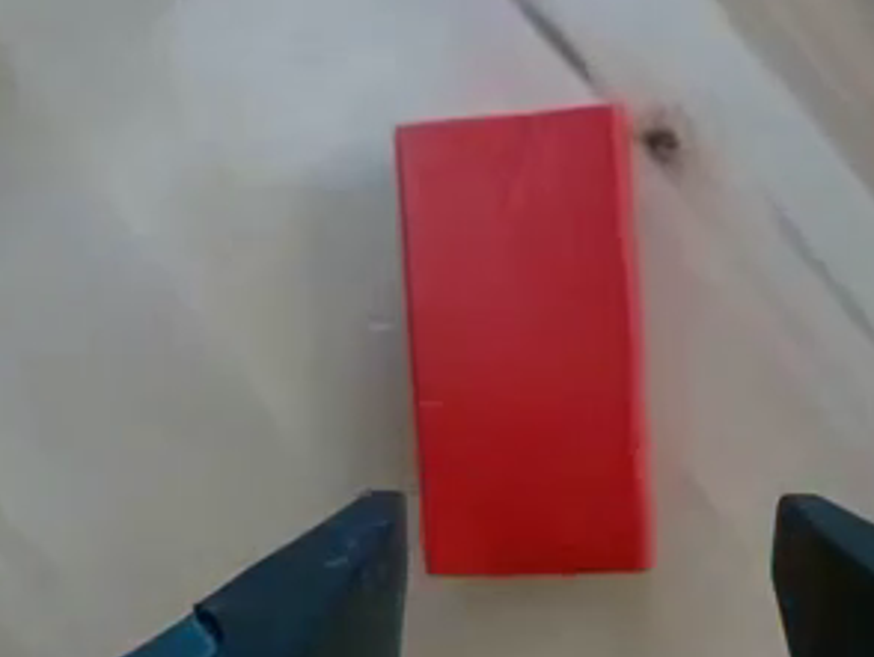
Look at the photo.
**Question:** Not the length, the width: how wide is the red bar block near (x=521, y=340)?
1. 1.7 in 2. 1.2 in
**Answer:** 2

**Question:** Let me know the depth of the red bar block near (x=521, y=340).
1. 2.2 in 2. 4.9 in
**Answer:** 2

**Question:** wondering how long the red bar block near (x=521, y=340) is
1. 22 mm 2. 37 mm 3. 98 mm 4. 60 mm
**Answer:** 4

